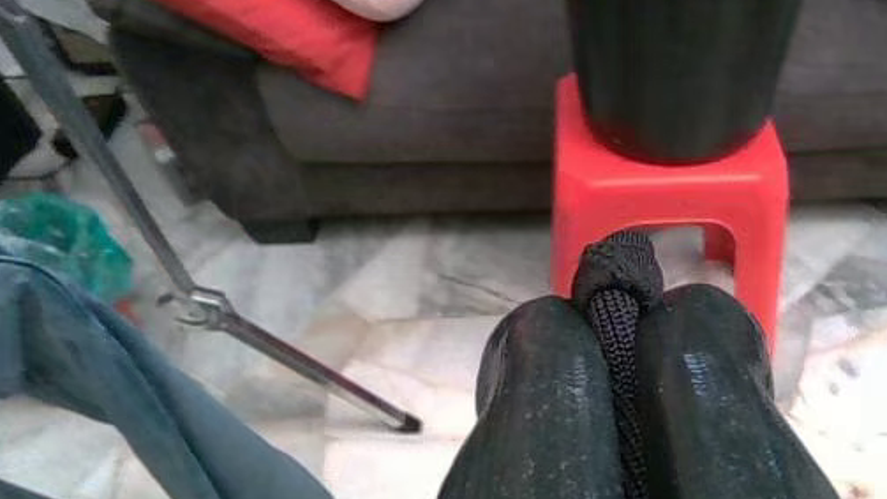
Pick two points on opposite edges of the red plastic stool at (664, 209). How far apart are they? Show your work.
True span ≈ 28.0 cm
Endpoints: (555, 184), (783, 237)
Span in the image = √((783 − 555)² + (237 − 184)²) = 234 px
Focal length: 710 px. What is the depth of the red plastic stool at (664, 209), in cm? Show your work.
Distance = focal length × true span ÷ span in the image = 710 × 28.0 ÷ 234 = 85.0 cm
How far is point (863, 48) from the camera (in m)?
0.940
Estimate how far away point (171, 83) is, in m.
1.013
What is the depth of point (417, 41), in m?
1.014
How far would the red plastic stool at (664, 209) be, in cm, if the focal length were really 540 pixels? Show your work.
Distance = focal length × true span ÷ span in the image = 540 × 28.0 ÷ 234 = 64.6 cm
